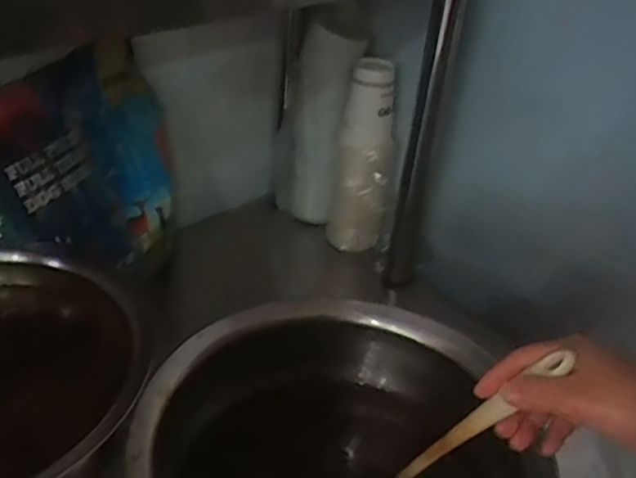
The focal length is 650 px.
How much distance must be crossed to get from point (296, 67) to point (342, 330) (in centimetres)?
42.0

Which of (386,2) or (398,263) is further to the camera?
(398,263)

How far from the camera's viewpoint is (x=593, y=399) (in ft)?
1.329

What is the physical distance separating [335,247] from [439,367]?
0.383m

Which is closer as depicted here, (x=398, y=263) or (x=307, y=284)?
(x=398, y=263)

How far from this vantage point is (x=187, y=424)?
58.1 centimetres

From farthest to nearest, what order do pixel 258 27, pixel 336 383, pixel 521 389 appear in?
pixel 258 27
pixel 336 383
pixel 521 389

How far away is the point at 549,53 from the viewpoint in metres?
0.518

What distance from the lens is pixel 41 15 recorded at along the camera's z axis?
0.698 m

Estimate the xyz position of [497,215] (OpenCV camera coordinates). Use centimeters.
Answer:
(22.8, -3.0, 83.2)

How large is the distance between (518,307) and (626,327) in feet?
1.350

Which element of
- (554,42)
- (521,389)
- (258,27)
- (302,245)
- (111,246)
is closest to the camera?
(521,389)

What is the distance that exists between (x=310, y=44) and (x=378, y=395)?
458 mm

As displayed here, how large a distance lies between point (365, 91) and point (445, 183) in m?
0.157

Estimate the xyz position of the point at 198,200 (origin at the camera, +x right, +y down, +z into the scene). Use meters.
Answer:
(-0.193, -0.063, 1.054)

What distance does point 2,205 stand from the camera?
0.624 m

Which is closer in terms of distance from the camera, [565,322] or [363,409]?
[363,409]

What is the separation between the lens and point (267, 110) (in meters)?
0.960

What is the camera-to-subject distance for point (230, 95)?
0.948 meters

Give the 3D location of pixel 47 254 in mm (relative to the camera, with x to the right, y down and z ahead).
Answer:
(-267, 15, 644)

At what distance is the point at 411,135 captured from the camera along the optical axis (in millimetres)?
796

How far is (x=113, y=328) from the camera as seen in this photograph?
650mm

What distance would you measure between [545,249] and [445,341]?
0.320 meters
